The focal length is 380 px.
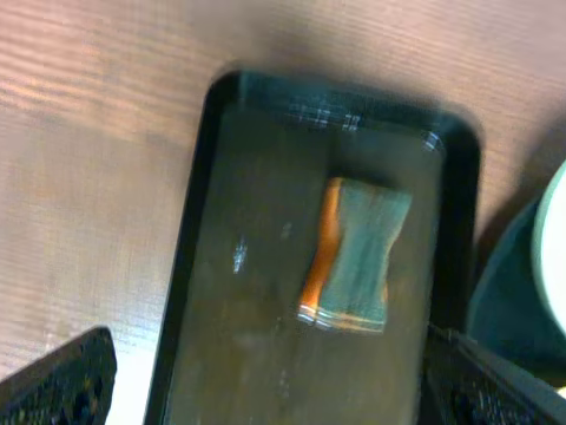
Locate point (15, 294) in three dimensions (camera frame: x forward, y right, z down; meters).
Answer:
(0.245, -0.176, 0.054)

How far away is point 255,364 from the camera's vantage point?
0.259 metres

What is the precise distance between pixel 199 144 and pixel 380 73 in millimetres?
154

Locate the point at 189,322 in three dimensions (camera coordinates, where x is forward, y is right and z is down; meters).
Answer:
(0.255, -0.063, 0.074)

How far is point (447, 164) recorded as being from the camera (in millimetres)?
290

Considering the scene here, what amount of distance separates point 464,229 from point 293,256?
11.9cm

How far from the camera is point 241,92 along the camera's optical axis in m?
0.265

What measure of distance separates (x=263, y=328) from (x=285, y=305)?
2.2cm

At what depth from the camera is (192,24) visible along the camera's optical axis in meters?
0.287

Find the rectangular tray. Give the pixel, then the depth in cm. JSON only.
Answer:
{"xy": [193, 237], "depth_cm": 25.9}

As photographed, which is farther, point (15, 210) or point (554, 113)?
point (554, 113)

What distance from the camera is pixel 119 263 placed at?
257 mm

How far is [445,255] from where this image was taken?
27.7 centimetres

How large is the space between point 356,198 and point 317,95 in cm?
7.5

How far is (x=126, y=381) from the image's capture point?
24.8 cm

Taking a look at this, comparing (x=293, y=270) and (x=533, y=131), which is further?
(x=533, y=131)

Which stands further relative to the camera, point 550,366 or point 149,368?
point 550,366

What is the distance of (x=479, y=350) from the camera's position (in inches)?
3.10
